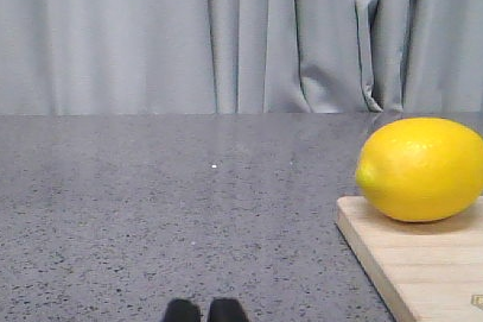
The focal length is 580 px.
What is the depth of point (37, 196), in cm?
46.6
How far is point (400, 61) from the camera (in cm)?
71.0
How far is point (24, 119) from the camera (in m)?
0.69
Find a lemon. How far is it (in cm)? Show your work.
Position in the image: (424, 168)
Opposite edges: (424, 118), (424, 222)
Size in pixels = 222 - 118 = 104 px
Actual size ≈ 6.5 cm
Depth = focal length · actual size / size in pixels = 580 · 6.5 / 104 = 36.2 cm
